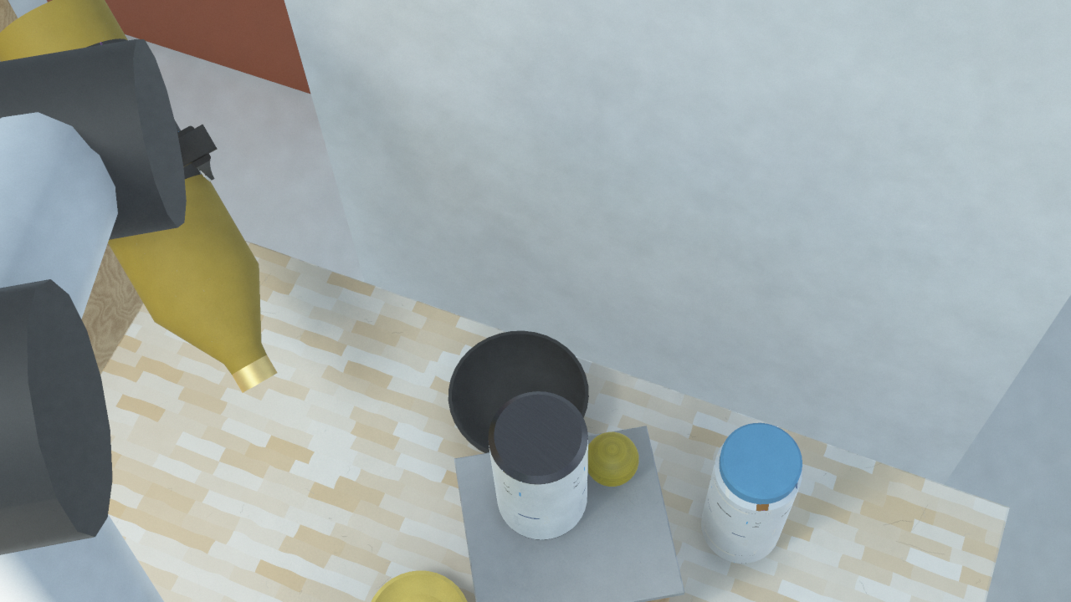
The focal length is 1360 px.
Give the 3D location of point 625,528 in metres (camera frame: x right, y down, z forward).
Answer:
(0.065, 0.165, 0.990)

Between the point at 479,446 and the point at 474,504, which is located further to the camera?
the point at 479,446

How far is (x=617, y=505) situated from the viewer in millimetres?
998

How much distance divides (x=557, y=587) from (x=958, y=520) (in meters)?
0.351

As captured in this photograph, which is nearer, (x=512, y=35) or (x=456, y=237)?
(x=512, y=35)

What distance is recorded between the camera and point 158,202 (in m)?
0.675

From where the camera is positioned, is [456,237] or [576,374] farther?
[456,237]

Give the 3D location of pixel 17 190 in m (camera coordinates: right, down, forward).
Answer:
(-0.227, -0.049, 0.596)

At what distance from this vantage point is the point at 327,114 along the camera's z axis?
4.793 feet

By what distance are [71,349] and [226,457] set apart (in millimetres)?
627

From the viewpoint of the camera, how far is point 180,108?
232.2 centimetres

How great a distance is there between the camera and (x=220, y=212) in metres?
1.007

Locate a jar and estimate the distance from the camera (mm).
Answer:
(751,492), 957 mm

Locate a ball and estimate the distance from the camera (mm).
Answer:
(612, 459), 974 mm

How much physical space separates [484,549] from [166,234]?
1.058ft

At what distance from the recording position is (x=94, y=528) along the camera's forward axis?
1.694 feet

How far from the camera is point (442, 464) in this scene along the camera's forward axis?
113.3 centimetres

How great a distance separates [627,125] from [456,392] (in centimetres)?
31.1

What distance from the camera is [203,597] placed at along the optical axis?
42.72 inches
